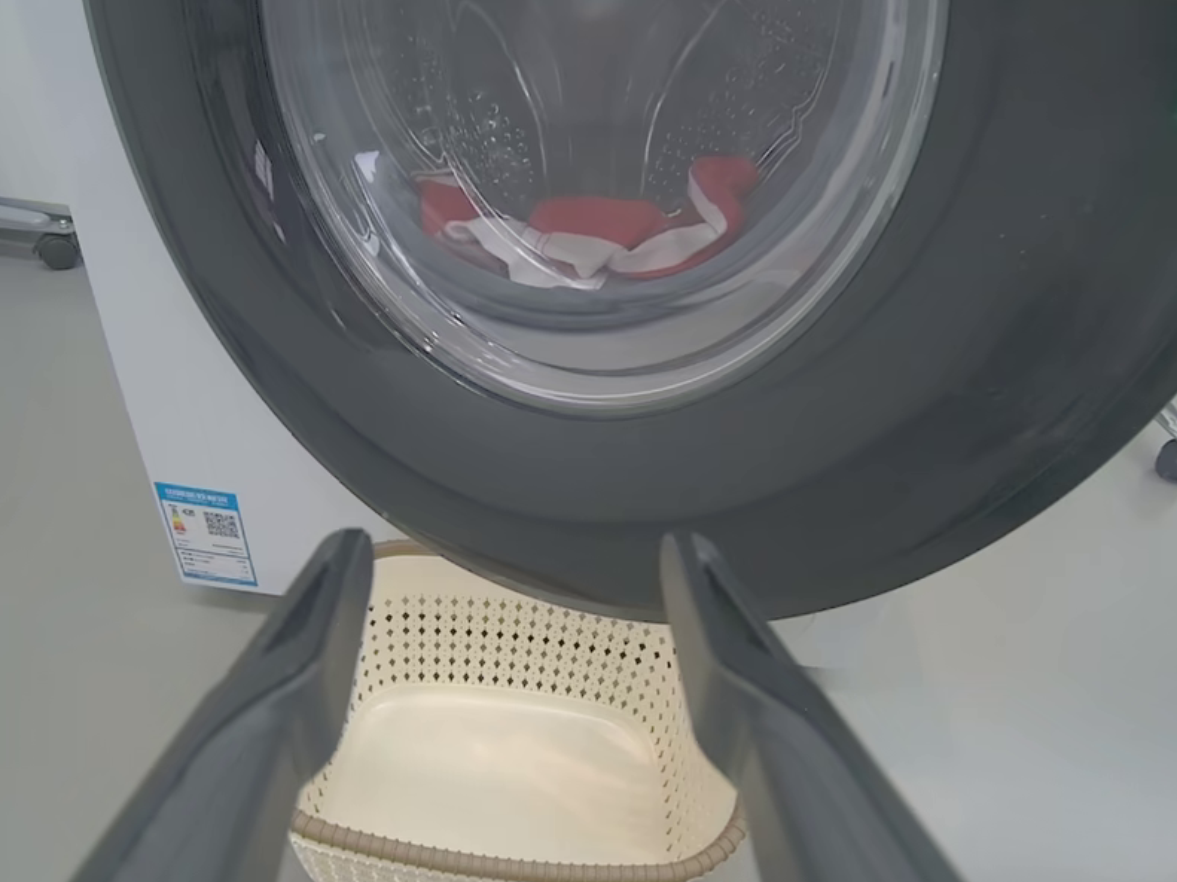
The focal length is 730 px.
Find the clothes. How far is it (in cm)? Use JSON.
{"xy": [606, 222], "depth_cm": 46.1}
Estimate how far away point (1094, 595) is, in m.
0.750
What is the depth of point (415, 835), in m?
0.496
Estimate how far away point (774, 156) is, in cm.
40.8
